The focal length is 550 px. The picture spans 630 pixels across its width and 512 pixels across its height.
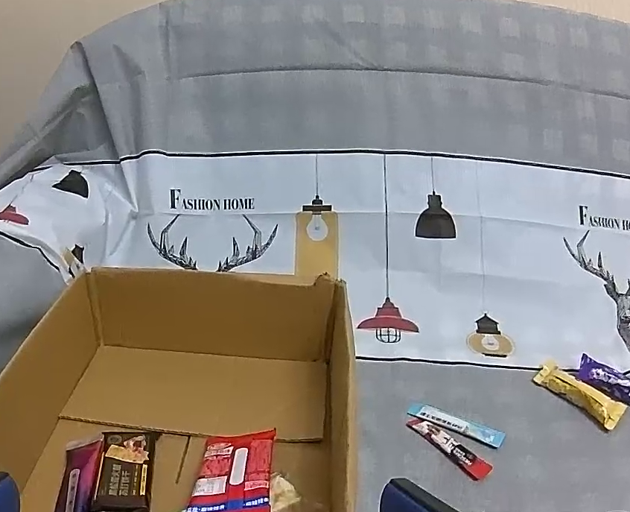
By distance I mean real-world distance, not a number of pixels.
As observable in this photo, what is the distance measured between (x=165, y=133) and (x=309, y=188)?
224 mm

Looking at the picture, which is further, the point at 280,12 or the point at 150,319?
the point at 280,12

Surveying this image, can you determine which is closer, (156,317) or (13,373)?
(13,373)

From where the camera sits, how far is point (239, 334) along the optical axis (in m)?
0.595

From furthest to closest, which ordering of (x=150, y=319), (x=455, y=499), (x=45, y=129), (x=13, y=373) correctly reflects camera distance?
(x=45, y=129), (x=150, y=319), (x=455, y=499), (x=13, y=373)

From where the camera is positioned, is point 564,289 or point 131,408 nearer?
point 131,408

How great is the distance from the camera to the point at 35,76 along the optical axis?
97.4cm

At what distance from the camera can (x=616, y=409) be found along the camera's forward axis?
0.555 metres

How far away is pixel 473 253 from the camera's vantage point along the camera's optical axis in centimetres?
74.9

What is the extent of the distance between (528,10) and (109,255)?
2.437ft

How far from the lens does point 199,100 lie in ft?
2.608

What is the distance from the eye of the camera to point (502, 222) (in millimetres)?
757

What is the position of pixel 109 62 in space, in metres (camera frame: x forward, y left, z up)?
(0.778, 0.297, 0.305)

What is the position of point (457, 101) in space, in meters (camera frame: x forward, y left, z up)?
(0.777, -0.213, 0.226)

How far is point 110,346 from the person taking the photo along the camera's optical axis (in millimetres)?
600

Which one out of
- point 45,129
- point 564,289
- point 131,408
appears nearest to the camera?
point 131,408

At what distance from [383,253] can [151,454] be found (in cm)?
43.1

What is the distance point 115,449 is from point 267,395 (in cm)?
16.9

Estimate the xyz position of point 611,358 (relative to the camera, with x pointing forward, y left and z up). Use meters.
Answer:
(0.660, -0.402, -0.116)

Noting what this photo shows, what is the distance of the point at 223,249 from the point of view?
2.588 ft

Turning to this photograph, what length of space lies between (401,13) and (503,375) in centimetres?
52.4

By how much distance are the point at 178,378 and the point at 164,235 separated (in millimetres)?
280

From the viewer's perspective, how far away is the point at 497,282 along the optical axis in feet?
2.418
